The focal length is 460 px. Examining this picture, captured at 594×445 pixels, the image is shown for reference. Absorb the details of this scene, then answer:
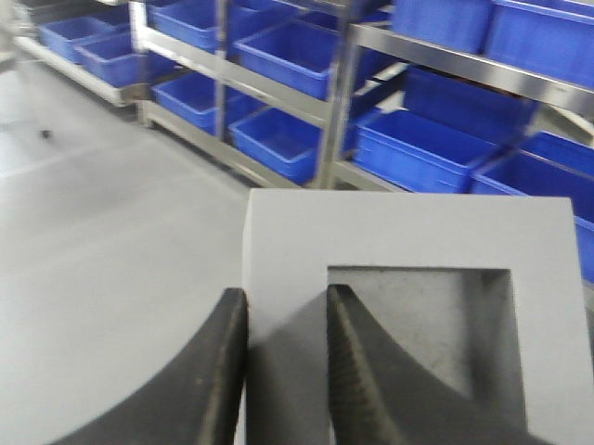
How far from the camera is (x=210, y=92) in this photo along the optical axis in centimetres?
264.9

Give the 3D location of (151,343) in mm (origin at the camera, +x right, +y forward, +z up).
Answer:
(-407, 1408, -426)

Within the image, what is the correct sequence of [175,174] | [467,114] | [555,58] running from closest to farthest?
[555,58], [467,114], [175,174]

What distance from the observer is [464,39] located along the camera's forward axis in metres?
1.380

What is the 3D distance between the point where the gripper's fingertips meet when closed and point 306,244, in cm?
2.0

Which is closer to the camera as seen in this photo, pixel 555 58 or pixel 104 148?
pixel 555 58

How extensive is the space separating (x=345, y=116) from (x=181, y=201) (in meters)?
0.869

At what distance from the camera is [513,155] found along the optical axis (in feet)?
5.228

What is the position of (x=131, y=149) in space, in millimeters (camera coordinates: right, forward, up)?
(-707, 2115, 252)

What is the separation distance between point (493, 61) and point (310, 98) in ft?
2.232

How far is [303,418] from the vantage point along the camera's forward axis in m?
0.113

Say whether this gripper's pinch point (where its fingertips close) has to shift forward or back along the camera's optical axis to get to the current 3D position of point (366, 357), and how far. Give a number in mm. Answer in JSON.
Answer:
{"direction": "back", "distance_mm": 37}

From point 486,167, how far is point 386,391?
5.057ft

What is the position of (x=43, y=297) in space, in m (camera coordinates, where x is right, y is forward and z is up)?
(-0.795, 1.520, -0.306)

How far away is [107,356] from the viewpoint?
1356 millimetres

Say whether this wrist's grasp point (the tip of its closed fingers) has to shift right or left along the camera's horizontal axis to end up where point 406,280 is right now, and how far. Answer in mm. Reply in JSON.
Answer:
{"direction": "right", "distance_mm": 35}

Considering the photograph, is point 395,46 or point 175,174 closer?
point 395,46

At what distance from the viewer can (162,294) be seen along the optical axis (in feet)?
5.209

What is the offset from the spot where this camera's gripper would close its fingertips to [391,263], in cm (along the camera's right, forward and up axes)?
(2.9, 0.6, 1.4)

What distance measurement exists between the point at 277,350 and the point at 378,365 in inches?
1.58

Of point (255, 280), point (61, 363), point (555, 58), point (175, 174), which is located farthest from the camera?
point (175, 174)

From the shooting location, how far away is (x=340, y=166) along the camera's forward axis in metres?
1.750

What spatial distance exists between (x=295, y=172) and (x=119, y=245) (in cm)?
76.9

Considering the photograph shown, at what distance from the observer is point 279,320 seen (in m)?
0.117

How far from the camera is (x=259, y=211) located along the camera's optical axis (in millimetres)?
124

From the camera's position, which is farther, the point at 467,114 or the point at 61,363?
the point at 467,114

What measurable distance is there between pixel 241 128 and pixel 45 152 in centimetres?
87.7
